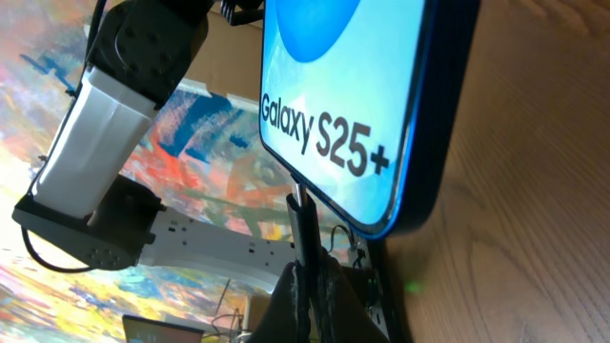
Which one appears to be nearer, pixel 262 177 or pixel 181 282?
pixel 262 177

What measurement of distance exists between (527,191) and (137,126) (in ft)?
1.202

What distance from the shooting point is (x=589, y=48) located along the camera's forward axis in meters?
0.282

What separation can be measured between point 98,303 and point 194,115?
56.28 inches

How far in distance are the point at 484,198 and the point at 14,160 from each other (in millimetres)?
1380

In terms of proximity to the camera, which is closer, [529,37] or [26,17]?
[529,37]

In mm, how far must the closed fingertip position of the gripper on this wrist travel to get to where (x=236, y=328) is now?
1810

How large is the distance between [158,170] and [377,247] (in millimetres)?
848

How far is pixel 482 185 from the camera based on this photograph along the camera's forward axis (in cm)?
36.1

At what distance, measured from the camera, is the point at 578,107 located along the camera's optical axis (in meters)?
0.278

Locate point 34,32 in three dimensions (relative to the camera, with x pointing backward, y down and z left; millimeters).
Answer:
(-797, -356, 694)

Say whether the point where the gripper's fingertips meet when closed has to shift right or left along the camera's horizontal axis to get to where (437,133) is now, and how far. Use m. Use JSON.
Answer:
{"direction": "right", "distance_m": 0.020}

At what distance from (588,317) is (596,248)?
5.3 centimetres

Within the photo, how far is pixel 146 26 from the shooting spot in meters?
0.205

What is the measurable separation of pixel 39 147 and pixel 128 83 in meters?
1.080

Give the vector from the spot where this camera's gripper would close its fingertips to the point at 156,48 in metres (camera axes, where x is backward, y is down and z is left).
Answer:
(-0.118, -0.119, 0.100)

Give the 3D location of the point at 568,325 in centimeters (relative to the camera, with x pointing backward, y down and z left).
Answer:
(-24.7, 12.5, -21.4)

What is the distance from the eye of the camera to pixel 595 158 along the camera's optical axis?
25.6 cm

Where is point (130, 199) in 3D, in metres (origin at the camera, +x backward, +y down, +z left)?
(-0.365, 0.035, 0.204)

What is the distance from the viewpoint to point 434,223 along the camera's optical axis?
0.426 meters

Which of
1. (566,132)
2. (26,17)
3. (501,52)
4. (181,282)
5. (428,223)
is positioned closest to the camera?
(566,132)

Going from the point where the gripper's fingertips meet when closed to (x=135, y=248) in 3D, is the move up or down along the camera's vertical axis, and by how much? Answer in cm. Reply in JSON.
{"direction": "down", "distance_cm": 5.3}

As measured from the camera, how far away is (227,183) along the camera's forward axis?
111.6cm

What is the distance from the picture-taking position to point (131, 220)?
0.357 metres

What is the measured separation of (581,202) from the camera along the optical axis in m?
0.258

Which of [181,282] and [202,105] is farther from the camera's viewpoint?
[181,282]

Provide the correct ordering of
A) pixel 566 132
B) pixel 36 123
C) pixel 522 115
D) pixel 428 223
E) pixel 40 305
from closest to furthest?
pixel 566 132, pixel 522 115, pixel 428 223, pixel 36 123, pixel 40 305
